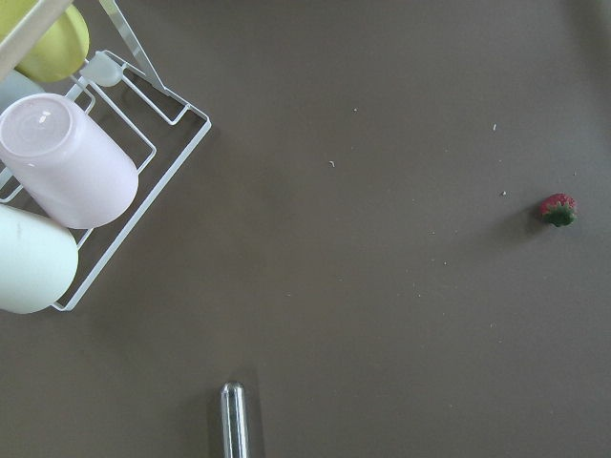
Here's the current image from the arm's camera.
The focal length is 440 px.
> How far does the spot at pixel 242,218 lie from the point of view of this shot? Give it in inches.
Roughly 17.1 inches.
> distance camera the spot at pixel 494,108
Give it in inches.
Roughly 18.4 inches.
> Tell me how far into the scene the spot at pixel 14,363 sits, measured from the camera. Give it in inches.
Roughly 15.8 inches.
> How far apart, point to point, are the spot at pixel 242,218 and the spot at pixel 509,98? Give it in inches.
Roughly 12.1 inches.
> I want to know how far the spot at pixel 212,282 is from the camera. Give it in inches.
Roughly 16.6 inches.
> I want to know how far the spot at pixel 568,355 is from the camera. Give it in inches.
Roughly 16.8 inches.
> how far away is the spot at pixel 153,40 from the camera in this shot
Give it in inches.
Roughly 18.2 inches.
